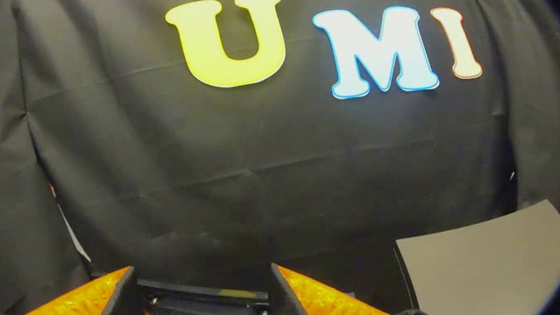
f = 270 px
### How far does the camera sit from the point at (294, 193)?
About 775 mm.

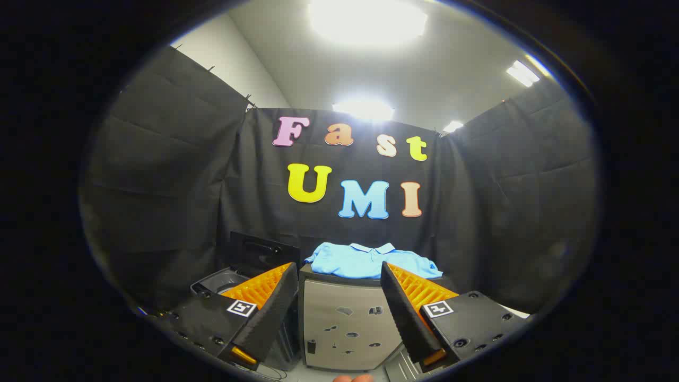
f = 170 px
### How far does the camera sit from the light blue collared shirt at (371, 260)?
About 485 mm.

